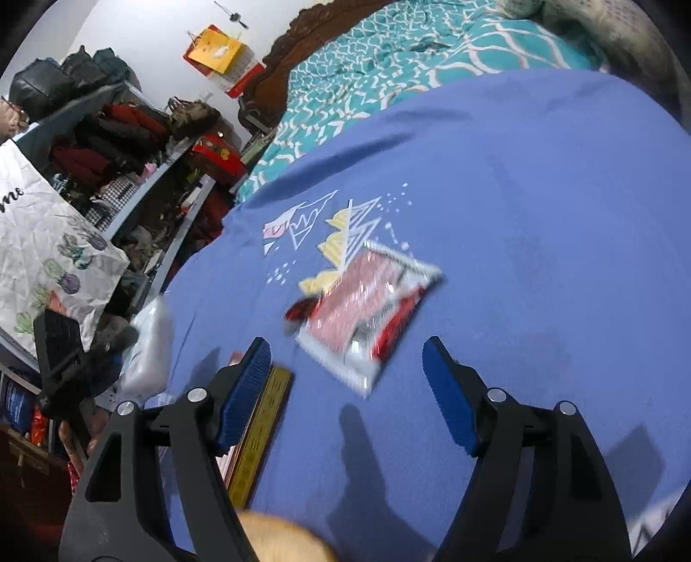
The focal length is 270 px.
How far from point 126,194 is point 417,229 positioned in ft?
5.588

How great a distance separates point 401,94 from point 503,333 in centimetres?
41.8

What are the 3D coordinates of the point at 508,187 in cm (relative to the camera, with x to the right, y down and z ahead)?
(11.8, -6.5, 15.9)

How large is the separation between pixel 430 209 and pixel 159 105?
2.538 meters

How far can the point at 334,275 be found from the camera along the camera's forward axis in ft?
0.744

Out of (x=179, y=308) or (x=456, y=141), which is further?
(x=179, y=308)

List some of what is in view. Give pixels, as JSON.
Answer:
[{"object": "paper bag", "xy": [52, 259]}]

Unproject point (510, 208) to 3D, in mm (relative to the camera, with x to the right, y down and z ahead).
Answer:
(111, -47, 151)

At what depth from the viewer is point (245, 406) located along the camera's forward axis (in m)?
0.081

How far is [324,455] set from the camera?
13.5cm

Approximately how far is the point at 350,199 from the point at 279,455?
25.8cm

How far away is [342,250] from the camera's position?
0.241 m

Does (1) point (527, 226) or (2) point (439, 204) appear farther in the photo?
(2) point (439, 204)

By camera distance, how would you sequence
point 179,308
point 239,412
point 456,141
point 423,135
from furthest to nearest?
1. point 179,308
2. point 423,135
3. point 456,141
4. point 239,412

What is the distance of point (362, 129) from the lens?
0.349m

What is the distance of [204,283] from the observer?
1.477 feet

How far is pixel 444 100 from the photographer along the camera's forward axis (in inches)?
10.68

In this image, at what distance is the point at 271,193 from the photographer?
45.1 cm
